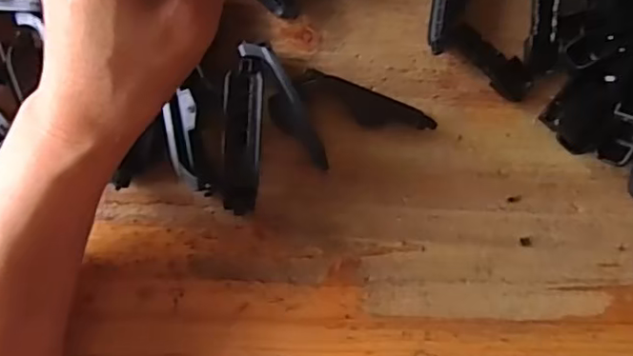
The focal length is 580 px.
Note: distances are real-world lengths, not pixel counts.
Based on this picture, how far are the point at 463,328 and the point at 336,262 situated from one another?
7.4cm

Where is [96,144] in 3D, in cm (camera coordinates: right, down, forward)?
(-8.2, -1.3, 21.7)

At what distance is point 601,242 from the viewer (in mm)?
312

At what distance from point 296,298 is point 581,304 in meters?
0.15

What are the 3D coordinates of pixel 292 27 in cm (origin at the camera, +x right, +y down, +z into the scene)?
(-1.3, -8.1, 31.2)

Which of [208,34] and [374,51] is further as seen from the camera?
[374,51]

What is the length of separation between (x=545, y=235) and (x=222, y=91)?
186mm

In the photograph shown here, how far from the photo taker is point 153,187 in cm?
29.2

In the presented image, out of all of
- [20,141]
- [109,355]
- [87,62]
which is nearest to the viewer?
[87,62]

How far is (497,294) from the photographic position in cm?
30.2

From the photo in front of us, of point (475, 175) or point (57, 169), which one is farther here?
point (475, 175)

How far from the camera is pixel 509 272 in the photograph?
11.99 inches

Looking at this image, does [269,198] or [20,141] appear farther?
[269,198]

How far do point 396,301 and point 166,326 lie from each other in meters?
0.12

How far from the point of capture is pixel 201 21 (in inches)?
8.09

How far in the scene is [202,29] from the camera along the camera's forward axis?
0.21 meters

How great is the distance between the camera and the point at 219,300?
0.943 feet

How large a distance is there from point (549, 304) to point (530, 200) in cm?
5.5

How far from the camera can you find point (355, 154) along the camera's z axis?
0.30 metres

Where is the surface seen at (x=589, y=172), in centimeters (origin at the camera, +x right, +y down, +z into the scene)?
(14.9, -0.3, 31.7)

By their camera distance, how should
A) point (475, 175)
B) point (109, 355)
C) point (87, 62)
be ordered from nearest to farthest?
point (87, 62), point (109, 355), point (475, 175)

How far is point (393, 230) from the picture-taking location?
0.988 feet

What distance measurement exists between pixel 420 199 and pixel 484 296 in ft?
0.20
